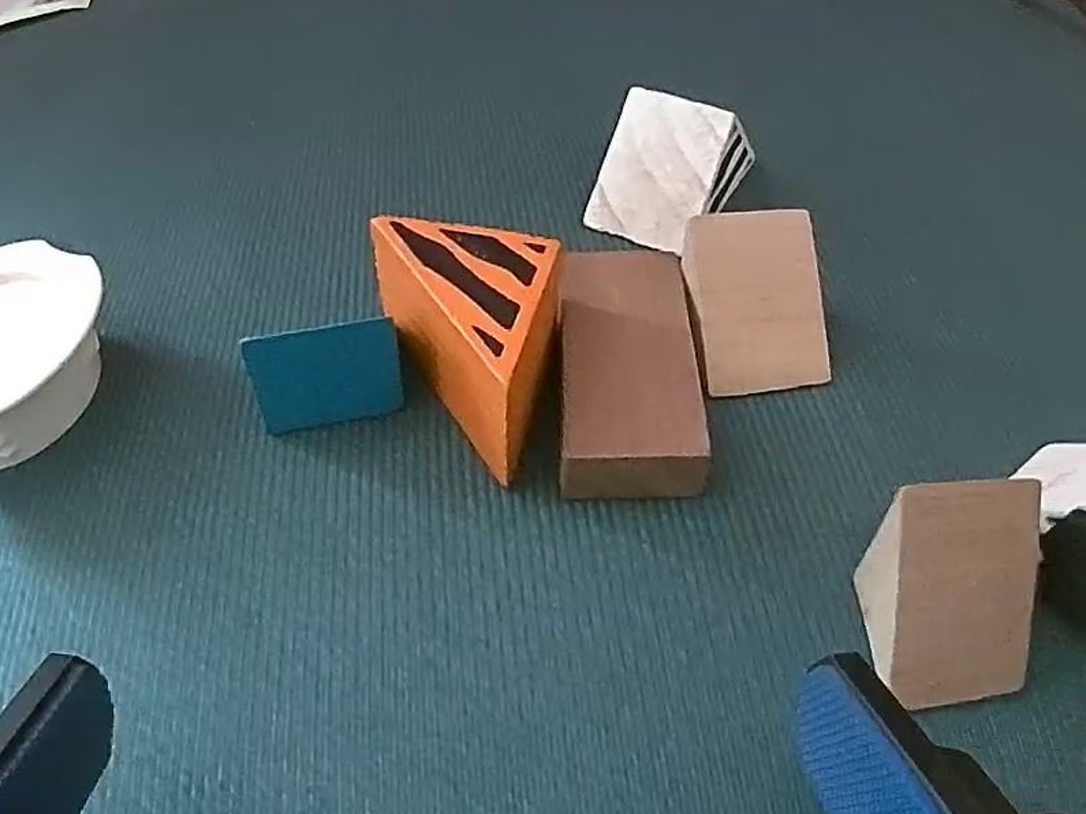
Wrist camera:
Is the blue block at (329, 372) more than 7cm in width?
no
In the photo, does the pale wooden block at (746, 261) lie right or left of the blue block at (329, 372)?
right
